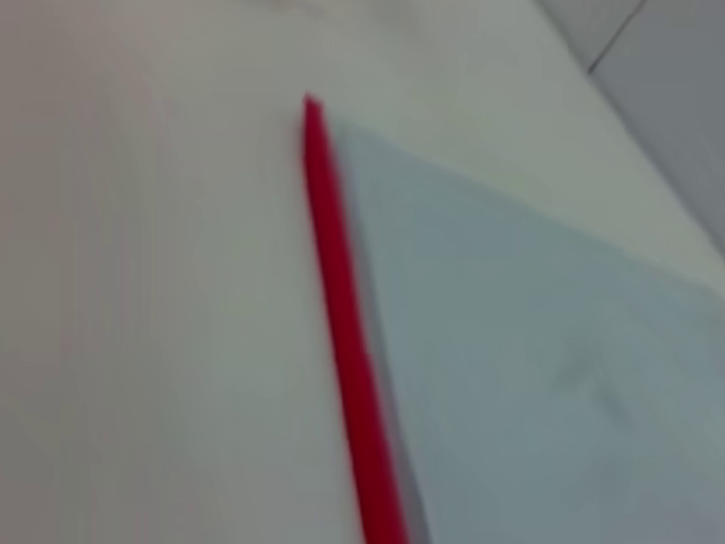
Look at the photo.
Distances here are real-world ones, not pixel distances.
Going straight from the spot at (x=316, y=272) to the spot at (x=471, y=368) covers 5.6 cm.
Comparing how far the spot at (x=360, y=276) and the spot at (x=341, y=447) are from the camera, the farther is the spot at (x=360, y=276).
distance from the spot at (x=321, y=359) to the spot at (x=295, y=135) is roughly 10.4 cm
